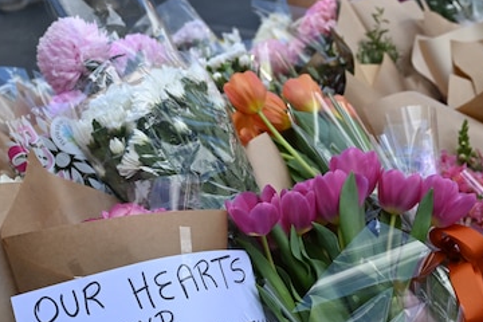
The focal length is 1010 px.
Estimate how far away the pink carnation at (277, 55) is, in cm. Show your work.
Edge pixels: (252, 53), (303, 53)
Real size ~ 15.3 cm
Apparent size = 303 - 252 = 51 px
Depth = focal length * real size / apparent size = 1010 * 15.3 / 51 = 303.0 cm
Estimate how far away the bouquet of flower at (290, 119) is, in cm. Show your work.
Edge pixels: (223, 86), (375, 147)
Real size ~ 38.4 cm
Apparent size = sqrt((375 - 223)**2 + (147 - 86)**2) = 164 px
Depth = focal length * real size / apparent size = 1010 * 38.4 / 164 = 236.5 cm
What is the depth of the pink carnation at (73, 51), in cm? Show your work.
Edge pixels: (48, 83), (104, 29)
Real size ~ 18.4 cm
Apparent size = sqrt((104 - 48)**2 + (83 - 29)**2) = 78 px
Depth = focal length * real size / apparent size = 1010 * 18.4 / 78 = 238.3 cm
